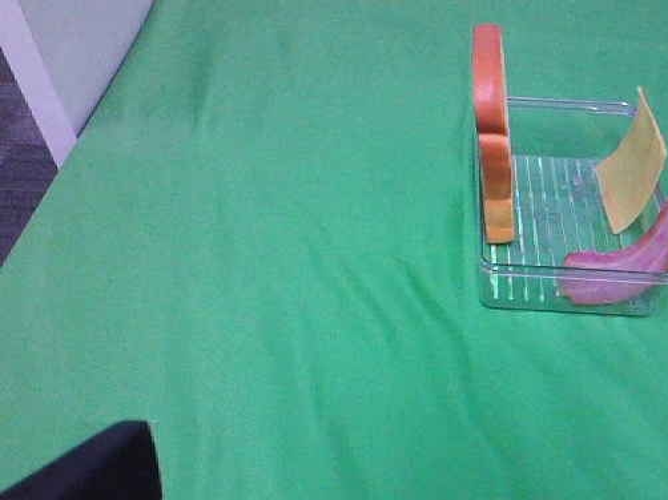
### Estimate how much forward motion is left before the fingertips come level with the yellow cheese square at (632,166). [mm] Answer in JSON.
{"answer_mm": 411}

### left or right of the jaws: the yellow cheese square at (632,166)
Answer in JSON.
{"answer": "right"}

